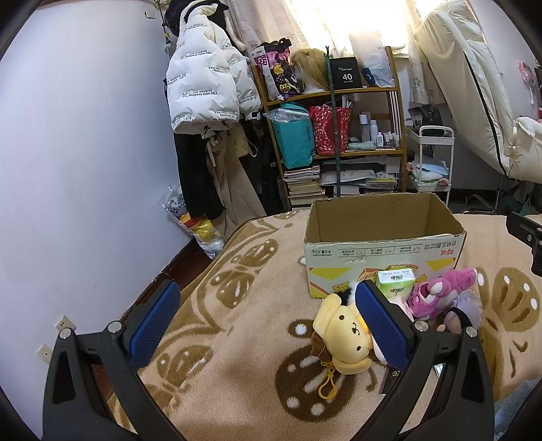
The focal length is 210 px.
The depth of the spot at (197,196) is 101.0 centimetres.
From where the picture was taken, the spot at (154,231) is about 104.5 centimetres away.
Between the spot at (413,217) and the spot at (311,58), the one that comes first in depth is the spot at (413,217).
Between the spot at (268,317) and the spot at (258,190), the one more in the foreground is the spot at (268,317).
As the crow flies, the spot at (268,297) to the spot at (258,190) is 93.8 centimetres.
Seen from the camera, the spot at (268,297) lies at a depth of 34.9 centimetres.
